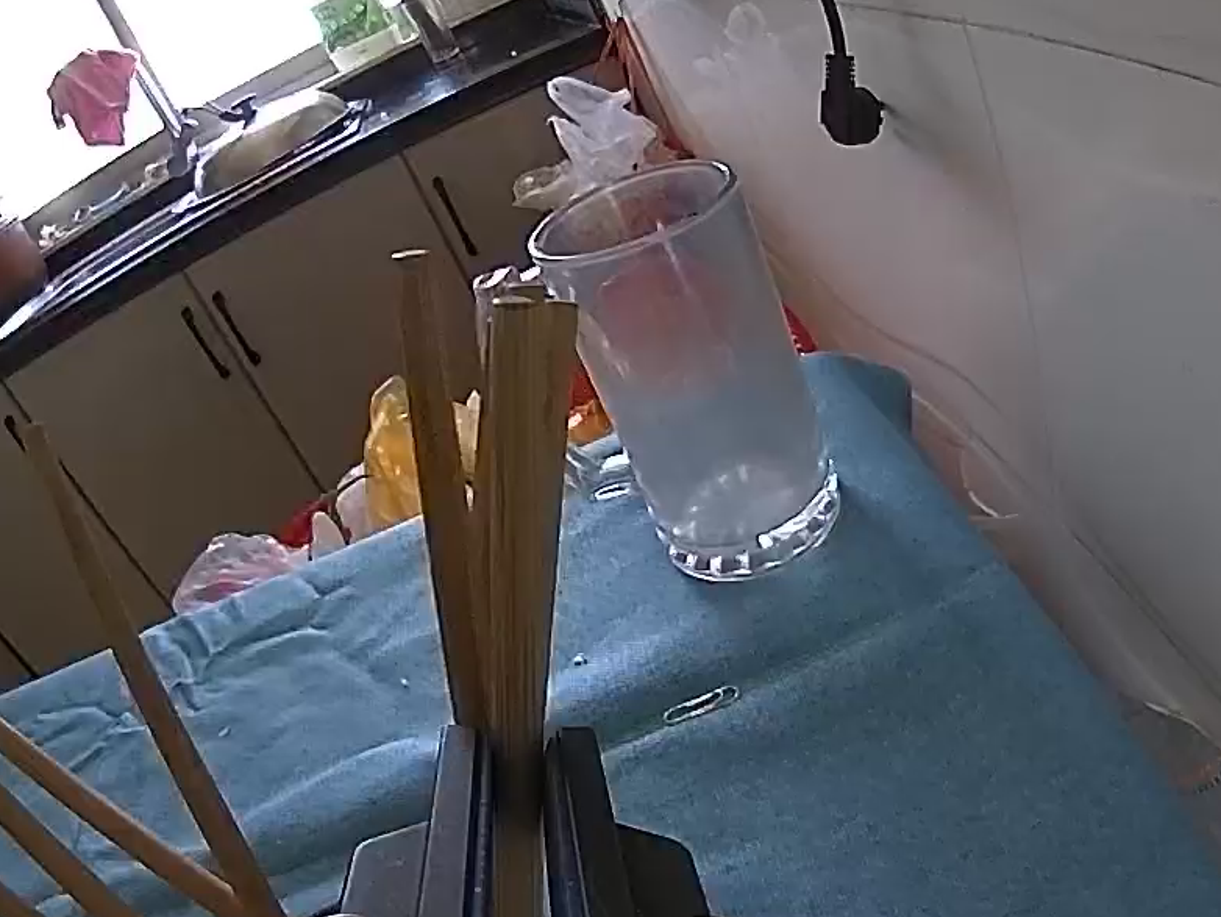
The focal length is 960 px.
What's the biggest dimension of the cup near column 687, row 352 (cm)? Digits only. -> 16.5
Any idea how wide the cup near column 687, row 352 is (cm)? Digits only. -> 7.4
